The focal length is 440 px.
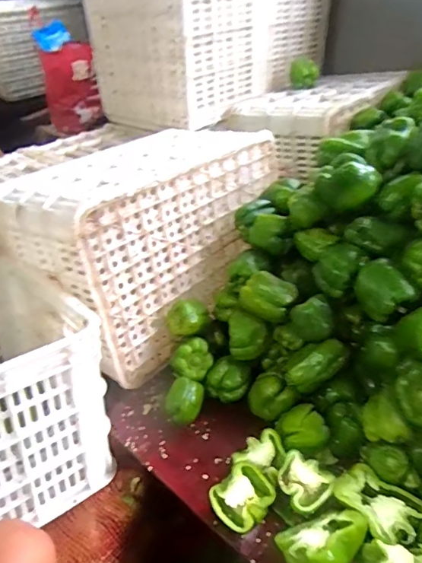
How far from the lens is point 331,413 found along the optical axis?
671 mm

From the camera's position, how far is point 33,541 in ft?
1.328

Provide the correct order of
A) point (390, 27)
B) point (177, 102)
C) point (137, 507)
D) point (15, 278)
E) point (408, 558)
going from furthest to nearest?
point (390, 27) → point (177, 102) → point (15, 278) → point (137, 507) → point (408, 558)

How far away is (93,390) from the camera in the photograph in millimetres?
600

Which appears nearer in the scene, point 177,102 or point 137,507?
point 137,507

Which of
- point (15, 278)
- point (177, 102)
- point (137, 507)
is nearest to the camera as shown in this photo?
point (137, 507)

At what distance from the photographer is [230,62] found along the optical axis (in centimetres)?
111.9

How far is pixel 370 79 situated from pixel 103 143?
74.2cm

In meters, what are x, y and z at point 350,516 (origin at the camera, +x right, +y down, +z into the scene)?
(0.179, 0.302, 0.562)

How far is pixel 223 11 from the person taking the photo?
1.036 metres

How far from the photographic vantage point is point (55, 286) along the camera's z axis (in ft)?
2.574

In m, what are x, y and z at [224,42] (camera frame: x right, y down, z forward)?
(0.032, -0.563, 1.074)

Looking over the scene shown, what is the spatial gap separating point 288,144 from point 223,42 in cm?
28.5

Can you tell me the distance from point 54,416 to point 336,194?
524 mm

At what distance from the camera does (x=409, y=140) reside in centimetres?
71.1

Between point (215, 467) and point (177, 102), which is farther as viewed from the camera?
point (177, 102)

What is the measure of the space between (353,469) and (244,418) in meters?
0.179

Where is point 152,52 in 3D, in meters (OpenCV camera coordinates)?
(-0.144, -0.560, 1.114)

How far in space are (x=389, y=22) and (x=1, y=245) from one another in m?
1.134

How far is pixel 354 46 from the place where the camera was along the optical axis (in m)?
1.302

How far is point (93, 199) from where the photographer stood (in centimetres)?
62.5

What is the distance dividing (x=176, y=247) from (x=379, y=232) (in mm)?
333

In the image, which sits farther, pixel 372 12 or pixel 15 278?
pixel 372 12
